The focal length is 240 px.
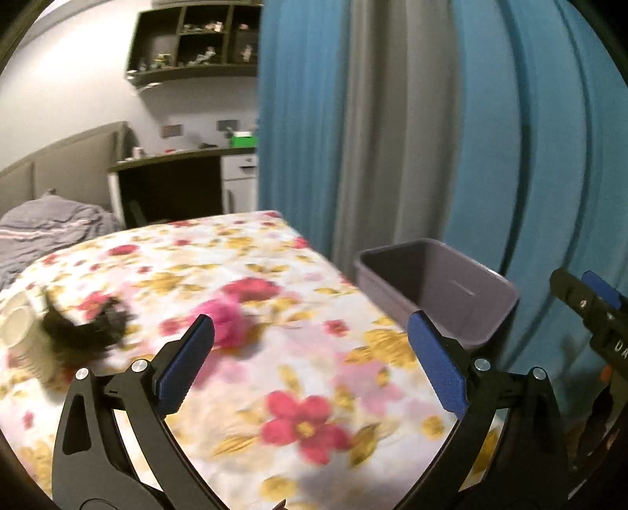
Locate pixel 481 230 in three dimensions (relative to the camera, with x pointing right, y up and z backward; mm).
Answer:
(312, 34, -357)

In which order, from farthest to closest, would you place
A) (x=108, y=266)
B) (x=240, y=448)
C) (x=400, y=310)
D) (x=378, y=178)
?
(x=378, y=178), (x=108, y=266), (x=400, y=310), (x=240, y=448)

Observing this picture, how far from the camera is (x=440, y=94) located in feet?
1.117

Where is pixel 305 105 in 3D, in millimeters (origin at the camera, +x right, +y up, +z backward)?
(-21, 498, -722)

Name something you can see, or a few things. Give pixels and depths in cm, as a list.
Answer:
- pink crumpled scrap (229,320): 22.5 cm

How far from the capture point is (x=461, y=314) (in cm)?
40.2

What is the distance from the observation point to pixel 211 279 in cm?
35.6

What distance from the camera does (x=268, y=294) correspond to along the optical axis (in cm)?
33.6

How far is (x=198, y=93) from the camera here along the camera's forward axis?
1423mm

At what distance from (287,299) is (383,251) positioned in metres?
0.183

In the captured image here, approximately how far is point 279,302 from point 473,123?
1.465 ft

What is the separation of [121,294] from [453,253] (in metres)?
0.602

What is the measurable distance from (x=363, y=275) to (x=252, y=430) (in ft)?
0.814

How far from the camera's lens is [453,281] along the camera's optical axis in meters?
0.418

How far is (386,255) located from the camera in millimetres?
404

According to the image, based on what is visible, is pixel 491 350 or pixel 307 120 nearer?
pixel 491 350

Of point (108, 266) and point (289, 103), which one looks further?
point (289, 103)

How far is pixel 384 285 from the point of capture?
0.294 m
